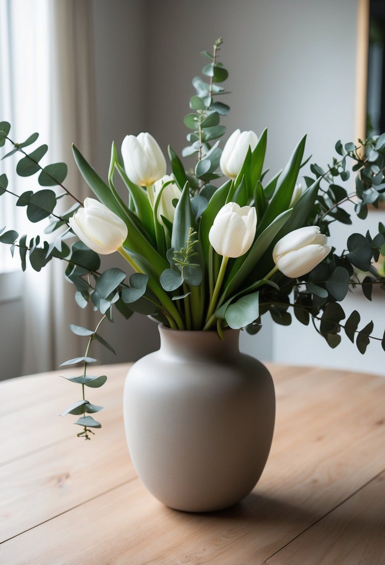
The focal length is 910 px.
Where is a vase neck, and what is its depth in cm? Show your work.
Pixel: (199, 343)
Edge pixels: (160, 341), (238, 345)
Span in pixels = sqrt((238 - 160)^2 + (345 - 341)^2) = 78 px
True span: about 9.5 cm
Distance from the camera = focal length * true span / span in pixels = 910 * 9.5 / 78 = 110.8 cm
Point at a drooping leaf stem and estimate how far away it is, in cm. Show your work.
Pixel: (84, 375)
Edge pixels: (84, 438), (104, 314)
Span in pixels = sqrt((104 - 84)^2 + (438 - 314)^2) = 126 px
True span: about 14.2 cm
Distance from the camera = focal length * true span / span in pixels = 910 * 14.2 / 126 = 102.6 cm
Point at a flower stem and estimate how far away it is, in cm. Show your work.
Pixel: (217, 287)
Edge pixels: (207, 321), (225, 257)
Span in pixels = sqrt((225 - 207)^2 + (321 - 257)^2) = 66 px
True span: about 7.8 cm
Distance from the camera = focal length * true span / span in pixels = 910 * 7.8 / 66 = 107.5 cm
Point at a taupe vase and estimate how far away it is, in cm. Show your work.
Pixel: (198, 420)
Edge pixels: (194, 332), (201, 510)
Span in pixels = sqrt((201 - 194)^2 + (510 - 332)^2) = 178 px
True span: about 21.4 cm
Distance from the camera = focal length * true span / span in pixels = 910 * 21.4 / 178 = 109.4 cm
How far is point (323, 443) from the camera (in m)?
1.348
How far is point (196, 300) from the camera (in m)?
1.090
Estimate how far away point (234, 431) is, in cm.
107.4
